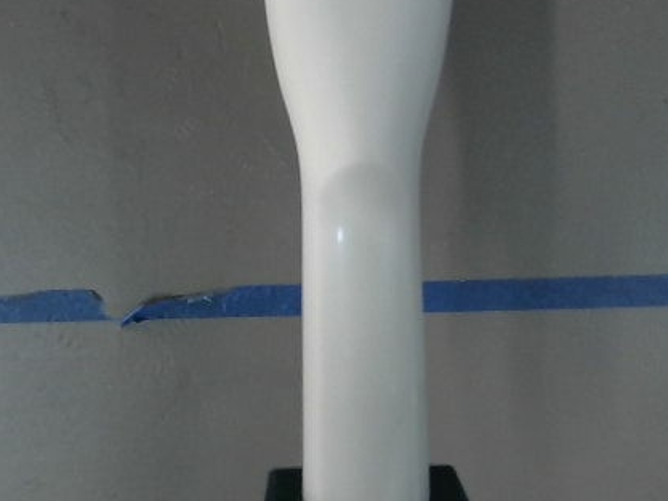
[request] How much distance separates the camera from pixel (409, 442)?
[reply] 13.5 cm.
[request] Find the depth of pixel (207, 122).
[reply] 20.6 cm.
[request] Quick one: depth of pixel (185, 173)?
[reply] 20.9 cm.
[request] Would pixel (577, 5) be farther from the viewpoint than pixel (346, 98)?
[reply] Yes.
